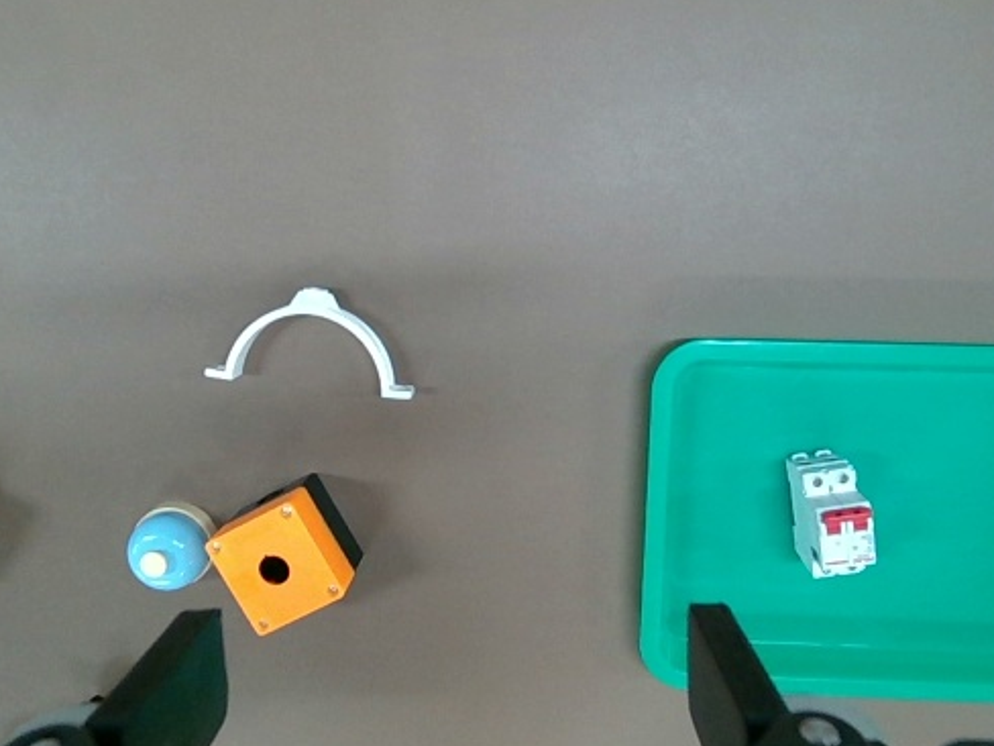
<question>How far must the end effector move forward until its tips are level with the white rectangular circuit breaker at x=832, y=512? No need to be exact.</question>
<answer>343 millimetres</answer>
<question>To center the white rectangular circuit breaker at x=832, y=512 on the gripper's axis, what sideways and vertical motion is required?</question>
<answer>right 228 millimetres, down 99 millimetres</answer>
